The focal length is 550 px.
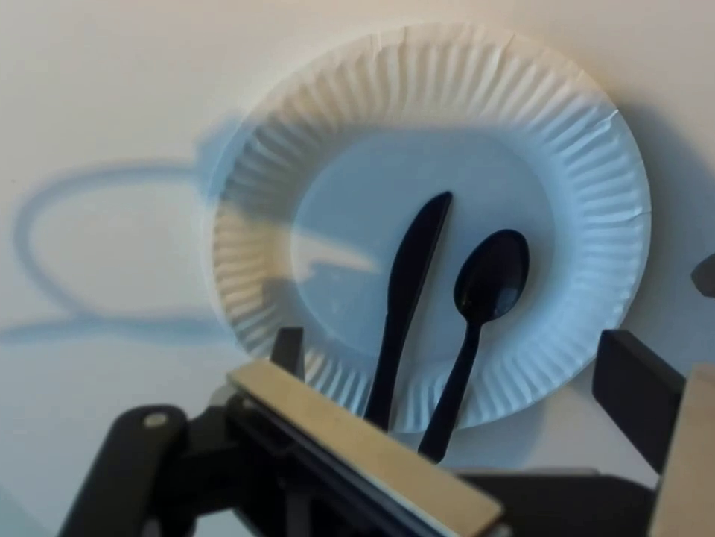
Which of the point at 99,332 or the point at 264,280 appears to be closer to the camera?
the point at 264,280

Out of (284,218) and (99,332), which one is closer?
(284,218)

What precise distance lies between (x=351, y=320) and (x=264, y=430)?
209 mm

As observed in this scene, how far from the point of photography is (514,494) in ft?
0.282

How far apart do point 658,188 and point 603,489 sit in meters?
0.232

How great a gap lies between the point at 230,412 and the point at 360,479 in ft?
0.124

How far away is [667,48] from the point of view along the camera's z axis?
0.815 ft

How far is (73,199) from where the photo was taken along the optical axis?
28.2 centimetres

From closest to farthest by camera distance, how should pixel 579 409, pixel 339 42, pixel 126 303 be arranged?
1. pixel 339 42
2. pixel 126 303
3. pixel 579 409

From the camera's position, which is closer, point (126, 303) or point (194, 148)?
point (194, 148)

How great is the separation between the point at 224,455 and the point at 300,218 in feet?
0.612

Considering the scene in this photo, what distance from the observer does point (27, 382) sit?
336 millimetres

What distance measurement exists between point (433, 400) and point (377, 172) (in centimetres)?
14.2

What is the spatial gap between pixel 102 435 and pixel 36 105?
21.2 centimetres

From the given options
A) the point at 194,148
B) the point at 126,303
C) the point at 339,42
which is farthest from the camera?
the point at 126,303

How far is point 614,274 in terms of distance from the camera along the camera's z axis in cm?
28.5

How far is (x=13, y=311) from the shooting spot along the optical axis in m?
0.313

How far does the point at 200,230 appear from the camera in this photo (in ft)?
0.947

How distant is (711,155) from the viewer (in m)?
0.271

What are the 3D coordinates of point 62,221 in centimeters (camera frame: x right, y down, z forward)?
(-15.6, -2.5, 28.7)

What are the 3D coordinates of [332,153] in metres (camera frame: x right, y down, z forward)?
(-0.012, -0.056, 0.267)

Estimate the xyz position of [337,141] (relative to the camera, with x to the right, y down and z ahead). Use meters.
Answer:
(-0.010, -0.061, 0.264)

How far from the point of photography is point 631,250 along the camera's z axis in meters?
0.277
